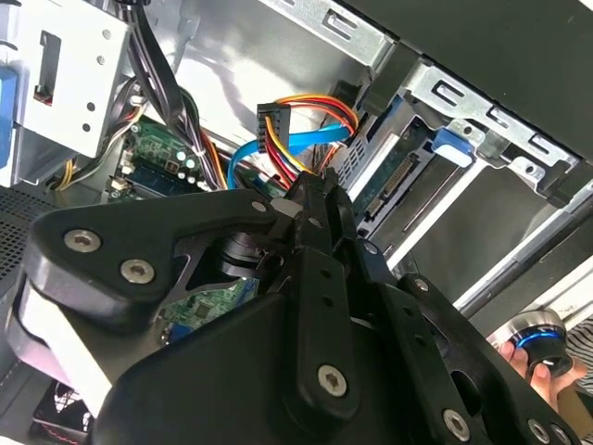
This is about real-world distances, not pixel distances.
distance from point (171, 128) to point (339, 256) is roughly 6.2 inches
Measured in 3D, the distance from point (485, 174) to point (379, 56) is 6.2 inches.
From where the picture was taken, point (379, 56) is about 5.1 inches away.
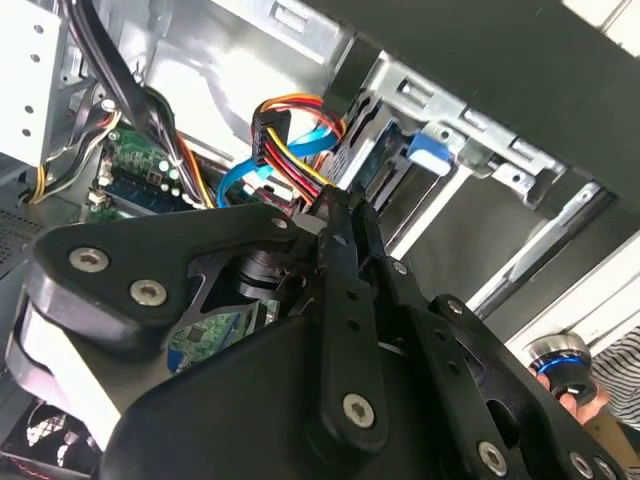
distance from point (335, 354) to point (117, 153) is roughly 11.9 inches
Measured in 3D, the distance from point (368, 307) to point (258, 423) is 1.5 inches.
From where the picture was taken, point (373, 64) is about 5.0 inches away.
